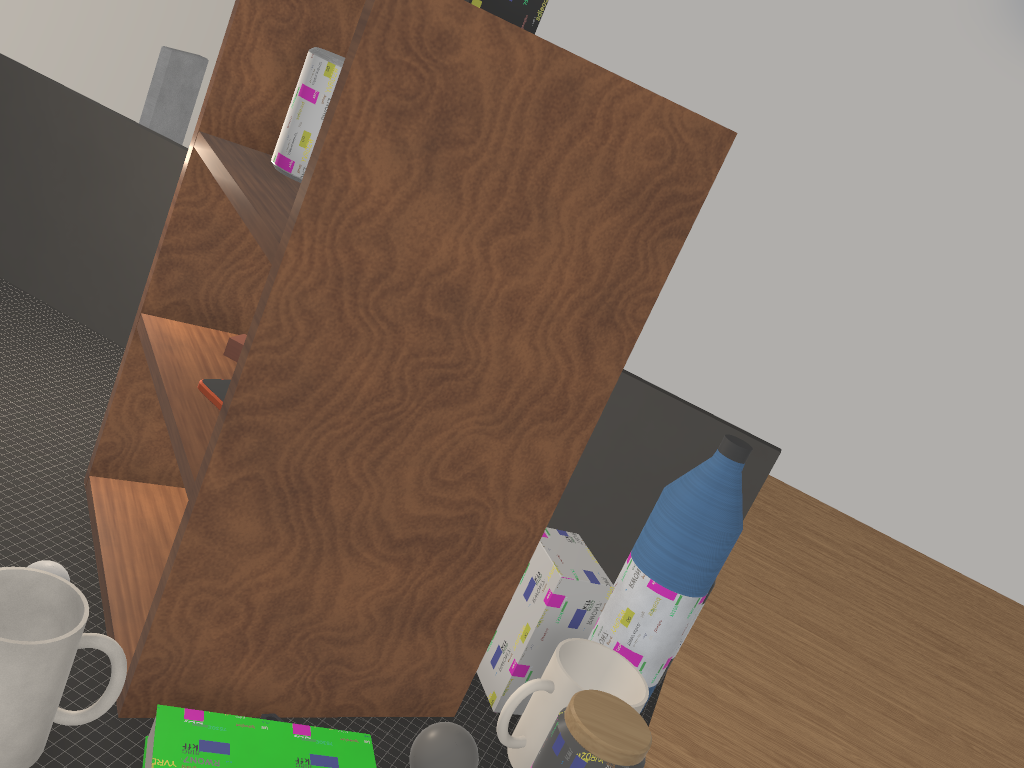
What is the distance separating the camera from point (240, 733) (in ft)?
2.351

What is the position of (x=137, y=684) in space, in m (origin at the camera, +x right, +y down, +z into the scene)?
(-0.280, 0.225, 0.718)

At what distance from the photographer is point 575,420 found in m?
0.788

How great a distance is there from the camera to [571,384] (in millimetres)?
768

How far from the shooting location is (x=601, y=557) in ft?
4.495

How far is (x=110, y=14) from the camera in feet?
12.913

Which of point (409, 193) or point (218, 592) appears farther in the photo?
point (218, 592)

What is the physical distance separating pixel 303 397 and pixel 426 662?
29.9cm

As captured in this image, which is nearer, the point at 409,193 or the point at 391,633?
the point at 409,193

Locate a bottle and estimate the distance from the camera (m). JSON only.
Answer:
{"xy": [675, 562], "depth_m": 0.945}

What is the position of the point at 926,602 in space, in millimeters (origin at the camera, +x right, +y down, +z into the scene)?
(1893, 998, 4382)

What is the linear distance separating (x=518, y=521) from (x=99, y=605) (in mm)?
370

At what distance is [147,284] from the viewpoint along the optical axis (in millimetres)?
921

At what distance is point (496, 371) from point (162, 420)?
43.0 cm

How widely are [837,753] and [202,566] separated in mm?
2604

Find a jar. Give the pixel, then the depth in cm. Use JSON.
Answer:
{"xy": [596, 735], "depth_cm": 72.3}

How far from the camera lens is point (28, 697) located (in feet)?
2.020

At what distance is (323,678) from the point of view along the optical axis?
79.6cm

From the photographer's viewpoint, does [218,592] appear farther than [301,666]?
No
